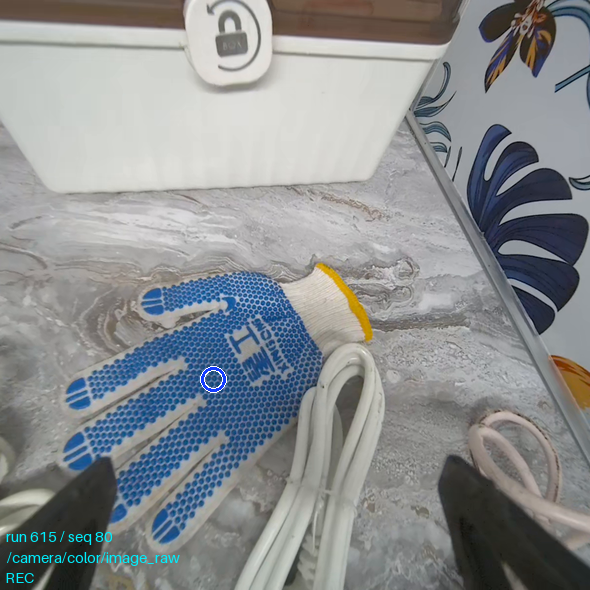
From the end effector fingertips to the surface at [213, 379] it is 14.7 centimeters.
